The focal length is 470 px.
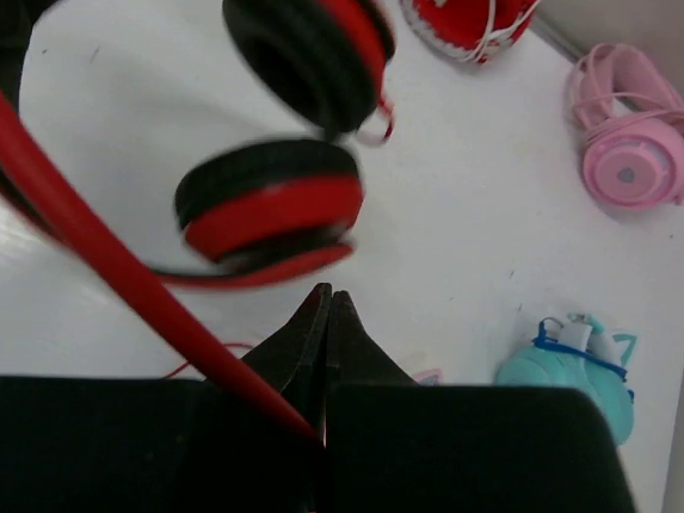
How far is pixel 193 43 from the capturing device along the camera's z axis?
398 mm

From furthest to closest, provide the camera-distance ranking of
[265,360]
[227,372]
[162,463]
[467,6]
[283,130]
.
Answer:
[467,6] → [283,130] → [265,360] → [227,372] → [162,463]

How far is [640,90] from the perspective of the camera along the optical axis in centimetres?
57.2

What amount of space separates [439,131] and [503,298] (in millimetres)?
186

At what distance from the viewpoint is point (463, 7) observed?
18.05 inches

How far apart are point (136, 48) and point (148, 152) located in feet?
0.292

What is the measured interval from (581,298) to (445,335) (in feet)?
0.624

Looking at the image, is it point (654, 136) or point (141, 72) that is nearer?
point (141, 72)

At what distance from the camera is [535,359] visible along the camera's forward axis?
0.427m

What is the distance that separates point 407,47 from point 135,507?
517 mm

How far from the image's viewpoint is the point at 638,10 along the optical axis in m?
0.525

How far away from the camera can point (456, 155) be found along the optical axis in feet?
1.603

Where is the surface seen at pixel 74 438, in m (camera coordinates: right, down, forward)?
(-0.018, 0.012, 0.032)

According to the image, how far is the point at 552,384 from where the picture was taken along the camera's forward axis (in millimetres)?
411

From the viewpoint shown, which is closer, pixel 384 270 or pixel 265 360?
pixel 265 360

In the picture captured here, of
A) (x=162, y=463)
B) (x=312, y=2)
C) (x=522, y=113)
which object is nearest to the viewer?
(x=162, y=463)

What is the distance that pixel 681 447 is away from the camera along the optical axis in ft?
1.826

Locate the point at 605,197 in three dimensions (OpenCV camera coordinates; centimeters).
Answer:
(30.8, -6.9, 53.7)

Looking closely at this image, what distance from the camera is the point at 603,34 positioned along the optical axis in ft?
1.872

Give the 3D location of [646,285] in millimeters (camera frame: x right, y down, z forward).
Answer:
(379, 36, 574)

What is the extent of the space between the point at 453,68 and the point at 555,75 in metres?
0.154

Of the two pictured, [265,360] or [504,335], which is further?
[504,335]
